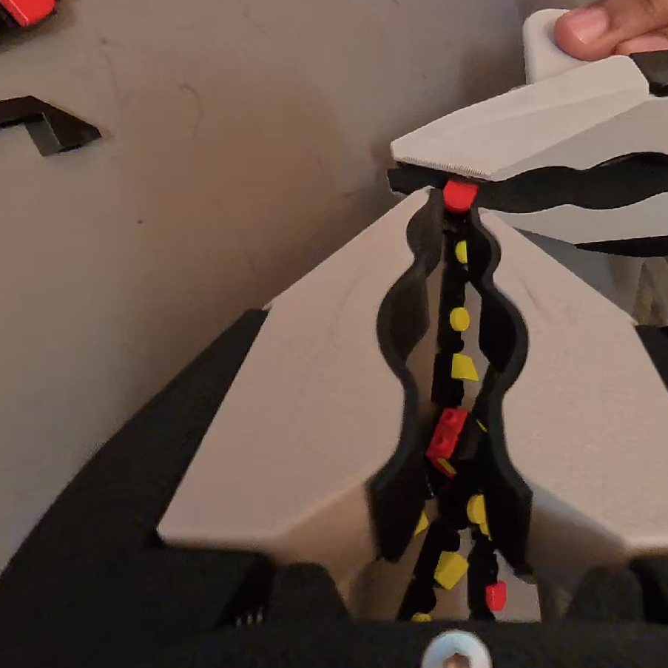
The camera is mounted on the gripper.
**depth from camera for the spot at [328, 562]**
2.9 inches

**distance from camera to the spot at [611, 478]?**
2.7 inches

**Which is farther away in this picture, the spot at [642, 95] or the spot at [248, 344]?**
The spot at [642, 95]

